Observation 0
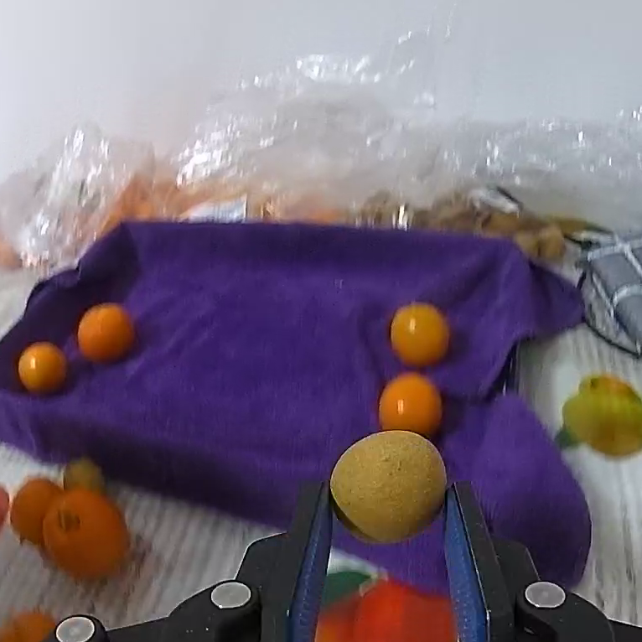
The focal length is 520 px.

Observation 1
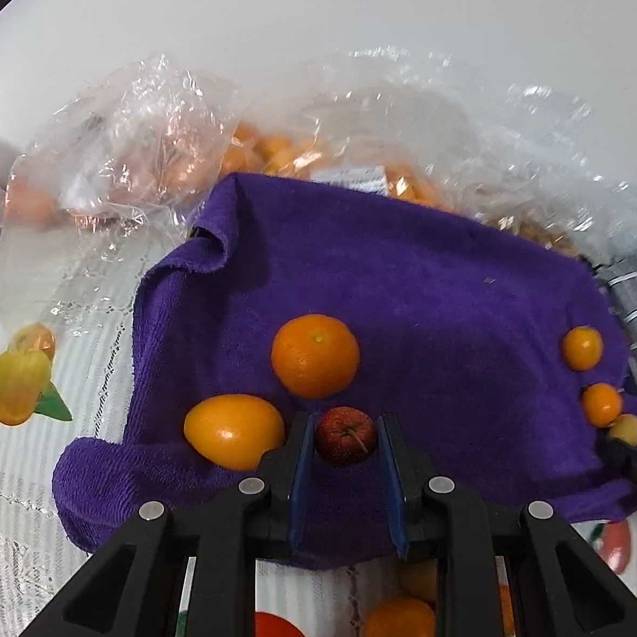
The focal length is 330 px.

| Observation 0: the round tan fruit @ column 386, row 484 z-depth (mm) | 110 |
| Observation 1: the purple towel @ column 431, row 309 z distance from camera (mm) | 210 |
